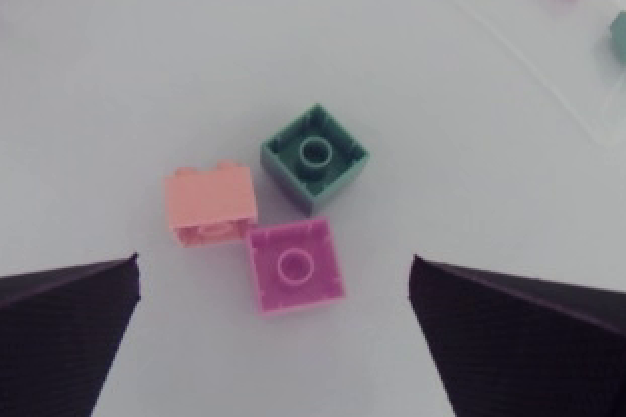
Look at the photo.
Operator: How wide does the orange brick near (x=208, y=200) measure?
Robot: 0.032 m
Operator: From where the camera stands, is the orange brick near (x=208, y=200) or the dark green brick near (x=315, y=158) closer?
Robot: the orange brick
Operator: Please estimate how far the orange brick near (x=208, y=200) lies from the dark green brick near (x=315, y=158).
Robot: 0.051 m
